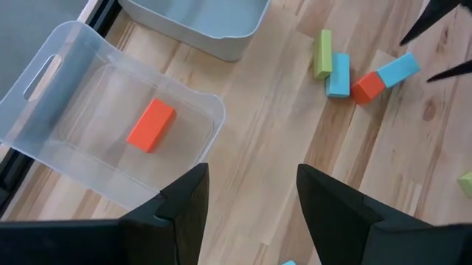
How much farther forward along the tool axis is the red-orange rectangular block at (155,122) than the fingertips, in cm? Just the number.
17.4
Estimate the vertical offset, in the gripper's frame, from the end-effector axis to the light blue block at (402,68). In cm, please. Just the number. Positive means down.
-2.9
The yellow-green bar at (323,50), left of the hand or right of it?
right
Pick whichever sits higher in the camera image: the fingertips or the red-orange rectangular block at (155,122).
The red-orange rectangular block at (155,122).
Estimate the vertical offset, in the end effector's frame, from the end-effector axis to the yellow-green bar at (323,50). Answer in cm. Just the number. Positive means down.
-5.3
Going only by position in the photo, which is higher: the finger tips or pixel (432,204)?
The finger tips.
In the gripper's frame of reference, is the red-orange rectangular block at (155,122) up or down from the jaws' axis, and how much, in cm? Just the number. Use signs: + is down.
2.8
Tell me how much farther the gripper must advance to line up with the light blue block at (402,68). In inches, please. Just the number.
9.9
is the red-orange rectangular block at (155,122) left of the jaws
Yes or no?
Yes.
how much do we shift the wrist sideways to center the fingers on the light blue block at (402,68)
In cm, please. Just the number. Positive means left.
-22.2
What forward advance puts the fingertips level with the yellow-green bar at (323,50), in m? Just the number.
0.249
